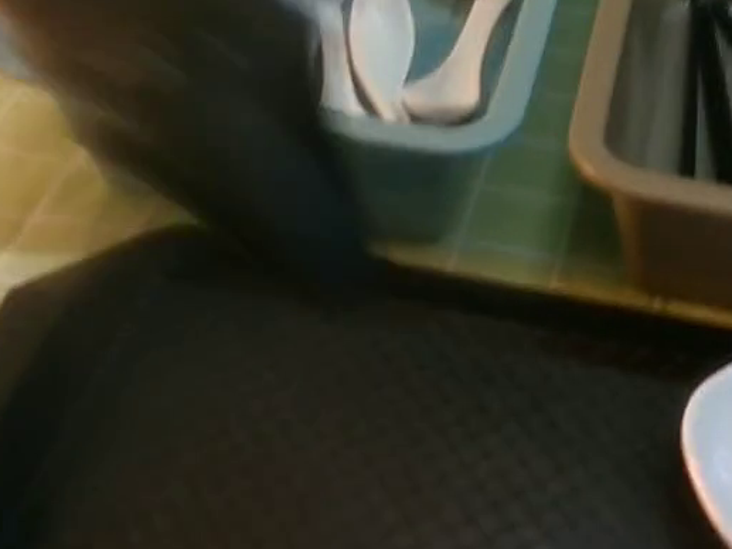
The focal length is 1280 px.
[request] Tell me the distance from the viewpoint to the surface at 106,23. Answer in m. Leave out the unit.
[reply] 0.304
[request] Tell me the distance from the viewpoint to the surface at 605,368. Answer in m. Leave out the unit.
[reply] 0.556
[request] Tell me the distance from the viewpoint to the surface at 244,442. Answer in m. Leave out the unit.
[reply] 0.541
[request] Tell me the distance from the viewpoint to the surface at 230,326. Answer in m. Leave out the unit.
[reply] 0.587
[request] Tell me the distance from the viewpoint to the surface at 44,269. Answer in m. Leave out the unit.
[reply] 0.621
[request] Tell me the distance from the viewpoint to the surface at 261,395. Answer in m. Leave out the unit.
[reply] 0.558
